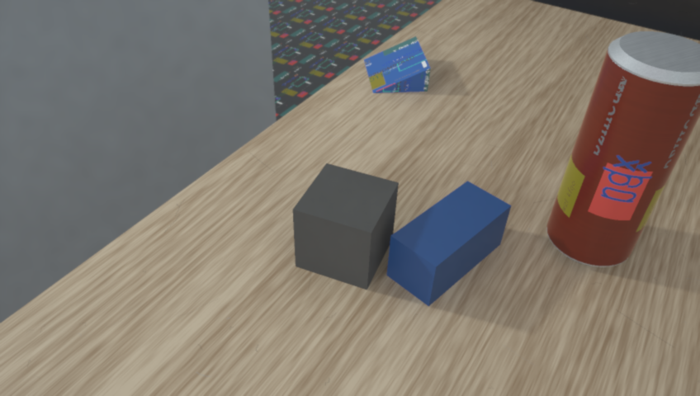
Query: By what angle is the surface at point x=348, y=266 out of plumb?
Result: 0°.
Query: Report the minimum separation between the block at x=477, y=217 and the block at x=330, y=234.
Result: 7 mm.
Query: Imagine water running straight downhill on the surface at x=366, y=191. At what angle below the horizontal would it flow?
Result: 0°.
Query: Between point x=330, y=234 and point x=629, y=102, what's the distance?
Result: 168 mm.
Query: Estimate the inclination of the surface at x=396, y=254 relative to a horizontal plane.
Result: 90°.
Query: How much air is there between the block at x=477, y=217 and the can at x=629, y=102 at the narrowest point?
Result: 31 mm.
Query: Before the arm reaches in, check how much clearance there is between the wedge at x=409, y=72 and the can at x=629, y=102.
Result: 179 mm.
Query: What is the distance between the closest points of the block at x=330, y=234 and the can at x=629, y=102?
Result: 100 mm.
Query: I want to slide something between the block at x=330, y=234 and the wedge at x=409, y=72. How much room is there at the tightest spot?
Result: 170 mm.
